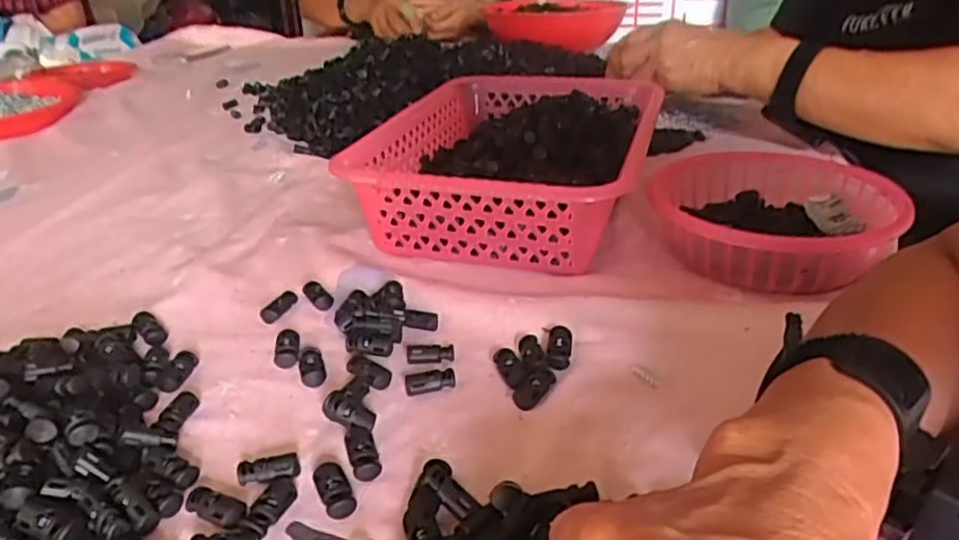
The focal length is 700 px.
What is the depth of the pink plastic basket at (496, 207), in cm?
59.6
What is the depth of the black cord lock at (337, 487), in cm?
31.5
